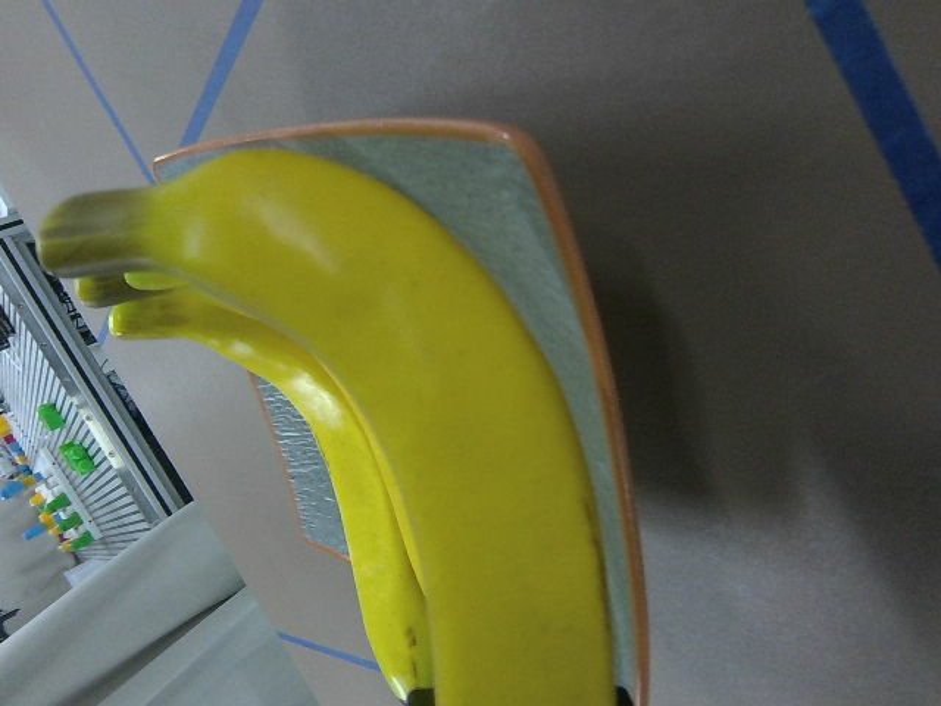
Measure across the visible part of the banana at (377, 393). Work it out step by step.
True size: about 13.7 cm
Opposite edges: (184, 176), (612, 657)
Size in pixels = sqrt((612 - 184)^2 + (657 - 176)^2) = 644 px
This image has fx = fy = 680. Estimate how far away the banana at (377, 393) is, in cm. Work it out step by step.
Distance = focal length * true size / size in pixels = 680 * 13.7 / 644 = 14.5 cm
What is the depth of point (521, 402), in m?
0.129
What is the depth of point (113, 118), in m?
0.459
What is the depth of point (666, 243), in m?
0.203
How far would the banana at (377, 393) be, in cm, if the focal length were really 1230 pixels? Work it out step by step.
Distance = focal length * true size / size in pixels = 1230 * 13.7 / 644 = 26.2 cm
